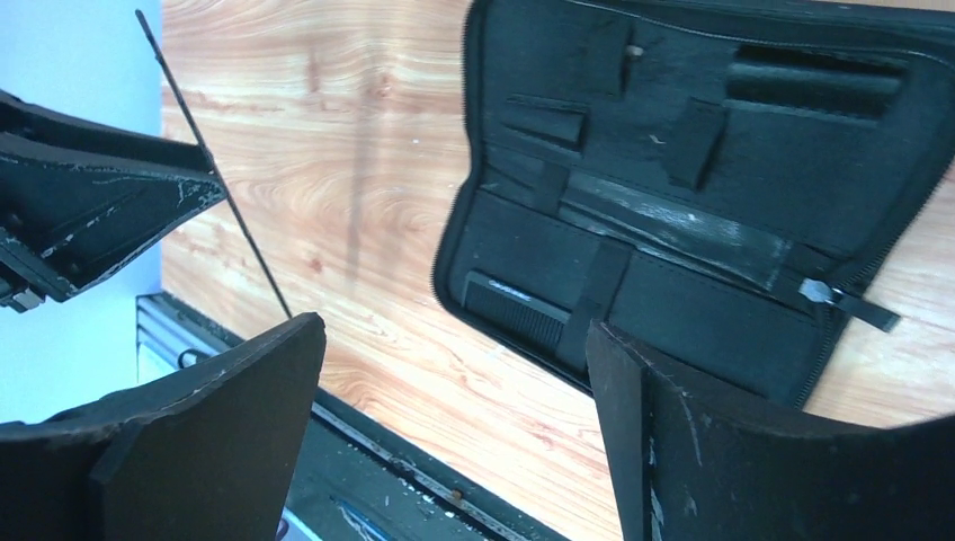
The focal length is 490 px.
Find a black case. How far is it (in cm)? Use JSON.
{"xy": [714, 138], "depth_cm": 21.2}
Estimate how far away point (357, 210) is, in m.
0.405
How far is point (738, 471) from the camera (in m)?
0.063
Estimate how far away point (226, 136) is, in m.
0.523
